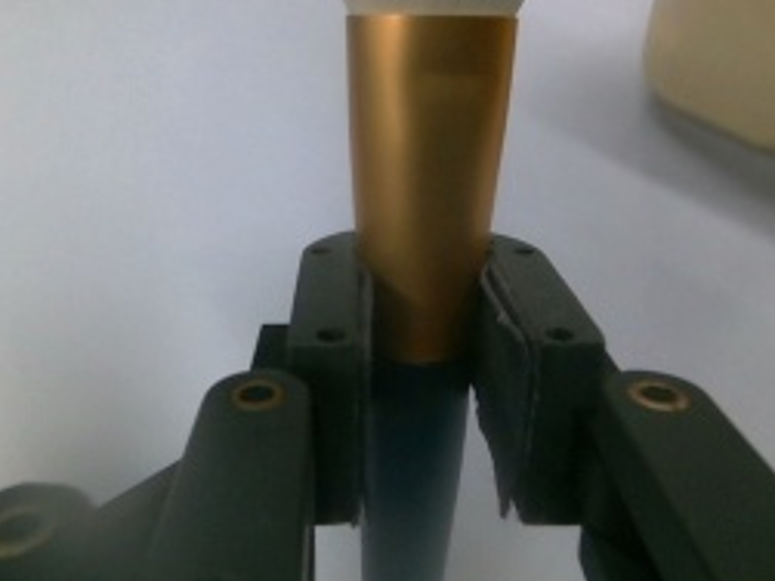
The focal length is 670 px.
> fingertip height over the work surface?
7.7cm
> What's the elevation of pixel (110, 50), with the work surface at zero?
0.0cm
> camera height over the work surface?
17.8cm
